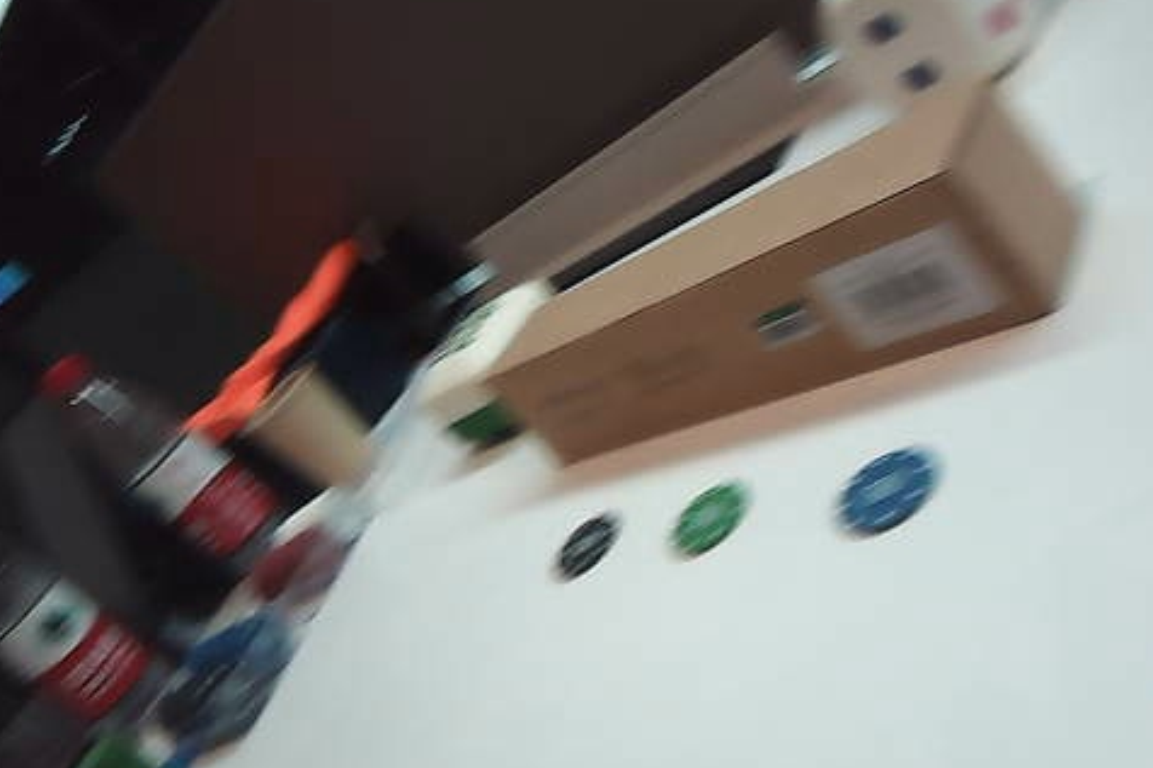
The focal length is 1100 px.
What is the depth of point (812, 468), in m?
0.426
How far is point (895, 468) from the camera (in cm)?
38.6
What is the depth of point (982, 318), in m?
0.403
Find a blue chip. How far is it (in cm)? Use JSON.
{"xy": [890, 490], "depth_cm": 37.9}
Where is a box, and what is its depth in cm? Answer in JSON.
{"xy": [921, 241], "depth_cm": 39.2}
